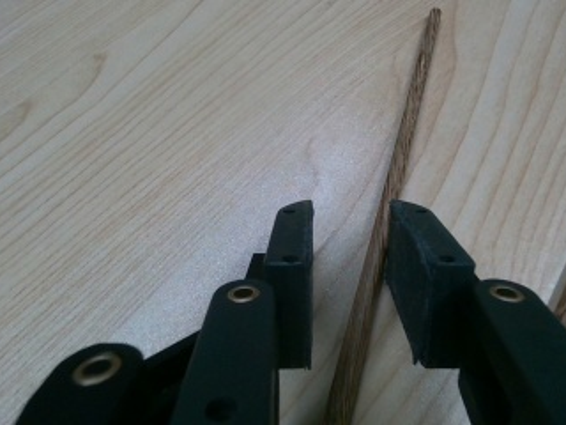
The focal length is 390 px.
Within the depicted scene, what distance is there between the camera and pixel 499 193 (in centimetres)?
11.7

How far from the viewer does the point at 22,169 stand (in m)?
0.136

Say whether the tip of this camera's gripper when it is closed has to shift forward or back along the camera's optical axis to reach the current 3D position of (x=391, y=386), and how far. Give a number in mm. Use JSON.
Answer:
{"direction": "back", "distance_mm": 18}

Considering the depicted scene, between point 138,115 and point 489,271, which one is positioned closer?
point 489,271

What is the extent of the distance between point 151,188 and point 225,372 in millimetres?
89

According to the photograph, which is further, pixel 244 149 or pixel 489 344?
pixel 244 149

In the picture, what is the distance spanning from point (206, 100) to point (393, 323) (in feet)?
0.334

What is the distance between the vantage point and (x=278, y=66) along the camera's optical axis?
0.494 ft

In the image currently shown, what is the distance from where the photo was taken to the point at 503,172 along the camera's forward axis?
0.395 ft

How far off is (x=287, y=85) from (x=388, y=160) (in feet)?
0.161

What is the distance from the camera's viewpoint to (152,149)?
0.446 feet

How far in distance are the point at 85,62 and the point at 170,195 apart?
77 millimetres

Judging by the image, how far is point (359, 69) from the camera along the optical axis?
0.482 ft

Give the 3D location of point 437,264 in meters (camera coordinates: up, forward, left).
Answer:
(-0.010, 0.068, -0.028)

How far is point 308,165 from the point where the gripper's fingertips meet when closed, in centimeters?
3.0

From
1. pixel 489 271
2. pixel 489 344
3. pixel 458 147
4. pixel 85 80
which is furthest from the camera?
pixel 85 80

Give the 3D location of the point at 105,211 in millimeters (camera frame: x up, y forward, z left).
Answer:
(0, 126, 56)

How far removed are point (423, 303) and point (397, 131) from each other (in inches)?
3.02

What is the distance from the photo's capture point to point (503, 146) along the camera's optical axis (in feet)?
0.410

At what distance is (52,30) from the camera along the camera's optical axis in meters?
0.171

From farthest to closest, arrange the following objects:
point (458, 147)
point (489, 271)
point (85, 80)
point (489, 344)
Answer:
point (85, 80), point (458, 147), point (489, 271), point (489, 344)

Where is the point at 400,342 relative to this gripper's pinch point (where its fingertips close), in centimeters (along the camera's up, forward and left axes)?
(-2.7, -1.3, -1.2)

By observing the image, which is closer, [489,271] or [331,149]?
[489,271]

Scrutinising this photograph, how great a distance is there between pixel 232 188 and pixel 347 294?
0.050 m

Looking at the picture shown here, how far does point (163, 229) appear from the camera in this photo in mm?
121

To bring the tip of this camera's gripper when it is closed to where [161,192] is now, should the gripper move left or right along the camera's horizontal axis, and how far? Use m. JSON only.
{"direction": "left", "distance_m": 0.058}

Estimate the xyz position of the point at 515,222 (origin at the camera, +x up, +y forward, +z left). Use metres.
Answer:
(-0.003, 0.112, -0.071)
